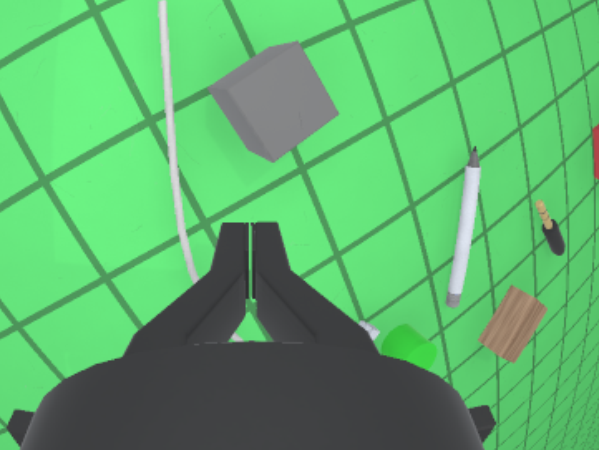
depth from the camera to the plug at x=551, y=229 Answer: 28.1 cm
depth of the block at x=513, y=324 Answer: 27.8 cm
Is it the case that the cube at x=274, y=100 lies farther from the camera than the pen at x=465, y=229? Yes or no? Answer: no
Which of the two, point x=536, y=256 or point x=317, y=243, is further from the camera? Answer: point x=536, y=256
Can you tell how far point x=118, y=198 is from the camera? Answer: 16.1 cm
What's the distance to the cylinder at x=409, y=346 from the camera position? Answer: 23.4 cm
